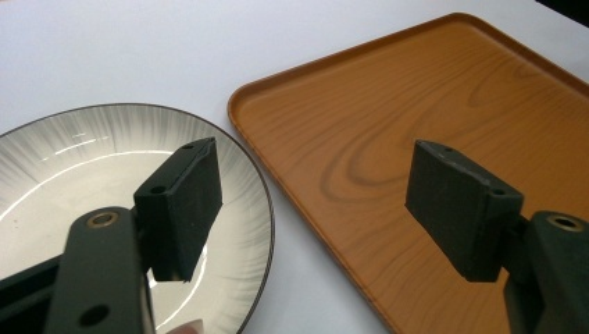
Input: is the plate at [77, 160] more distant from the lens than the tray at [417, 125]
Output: nope
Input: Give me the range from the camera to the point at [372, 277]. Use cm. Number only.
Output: 19.4
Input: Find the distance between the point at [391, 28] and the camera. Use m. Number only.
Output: 0.378
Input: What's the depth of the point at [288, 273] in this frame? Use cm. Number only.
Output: 18.8
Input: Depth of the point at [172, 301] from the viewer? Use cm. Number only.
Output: 16.6
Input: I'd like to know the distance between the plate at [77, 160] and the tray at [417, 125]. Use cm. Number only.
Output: 27.4
